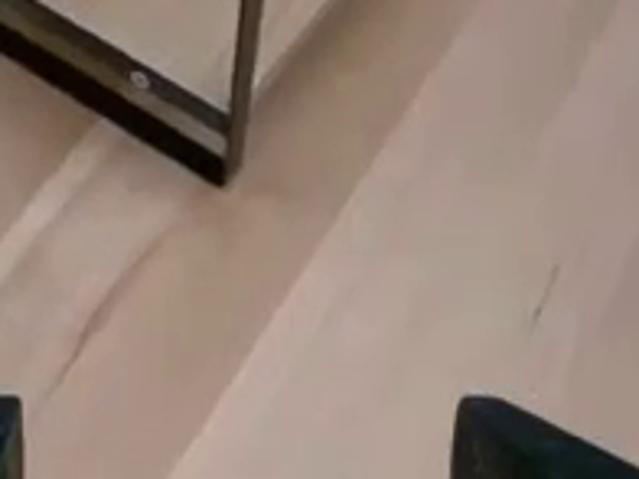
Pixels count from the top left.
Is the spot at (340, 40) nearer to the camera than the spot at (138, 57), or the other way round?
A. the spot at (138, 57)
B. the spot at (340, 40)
A
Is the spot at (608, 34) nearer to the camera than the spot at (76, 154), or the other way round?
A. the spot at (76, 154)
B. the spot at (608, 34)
A
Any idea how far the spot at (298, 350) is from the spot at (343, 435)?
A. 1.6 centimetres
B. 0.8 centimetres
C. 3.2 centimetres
C
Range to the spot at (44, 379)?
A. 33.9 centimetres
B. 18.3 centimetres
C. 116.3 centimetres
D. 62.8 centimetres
A
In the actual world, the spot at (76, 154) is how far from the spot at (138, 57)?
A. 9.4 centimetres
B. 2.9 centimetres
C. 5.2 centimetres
C
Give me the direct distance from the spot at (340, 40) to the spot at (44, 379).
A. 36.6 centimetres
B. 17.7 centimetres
B
